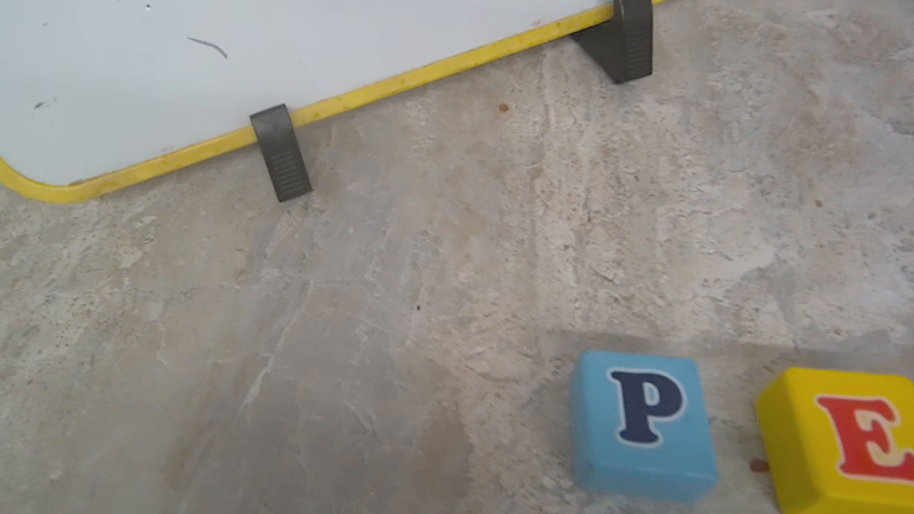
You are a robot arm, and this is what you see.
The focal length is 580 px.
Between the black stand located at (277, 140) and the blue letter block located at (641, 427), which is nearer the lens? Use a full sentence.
In the depth comparison of the blue letter block located at (641, 427) and the black stand located at (277, 140), the closer one is the blue letter block.

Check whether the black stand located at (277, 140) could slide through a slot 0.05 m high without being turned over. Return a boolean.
True

